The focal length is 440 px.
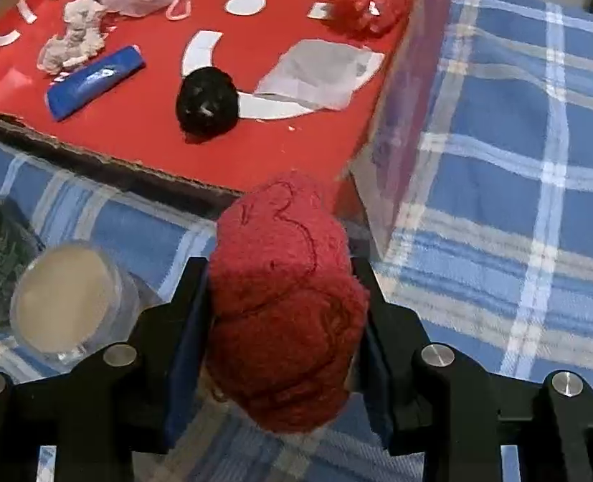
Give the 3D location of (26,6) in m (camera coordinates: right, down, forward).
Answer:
(-0.252, -0.206, 0.310)

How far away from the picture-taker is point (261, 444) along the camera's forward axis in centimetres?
15.8

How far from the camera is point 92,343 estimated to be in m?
0.108

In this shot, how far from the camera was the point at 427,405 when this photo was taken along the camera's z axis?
3.01 inches

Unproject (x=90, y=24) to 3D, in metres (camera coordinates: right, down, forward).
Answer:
(-0.167, -0.169, 0.297)

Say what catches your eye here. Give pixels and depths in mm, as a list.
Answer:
- red fuzzy toy [286,303]: 94 mm

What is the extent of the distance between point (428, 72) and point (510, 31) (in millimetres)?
106

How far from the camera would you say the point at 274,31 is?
285mm

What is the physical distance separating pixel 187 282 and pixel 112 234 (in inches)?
5.19

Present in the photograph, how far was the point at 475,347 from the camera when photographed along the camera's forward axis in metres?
0.163

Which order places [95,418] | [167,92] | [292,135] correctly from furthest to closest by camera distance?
[167,92]
[292,135]
[95,418]

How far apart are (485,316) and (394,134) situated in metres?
0.083

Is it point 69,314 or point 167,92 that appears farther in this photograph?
point 167,92

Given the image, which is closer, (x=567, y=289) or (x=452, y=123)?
(x=567, y=289)

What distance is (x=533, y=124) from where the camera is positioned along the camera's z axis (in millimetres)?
210

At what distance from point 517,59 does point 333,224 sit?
0.692 ft

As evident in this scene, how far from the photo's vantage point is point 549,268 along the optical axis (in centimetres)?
17.2

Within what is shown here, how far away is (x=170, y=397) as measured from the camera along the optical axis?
75 millimetres
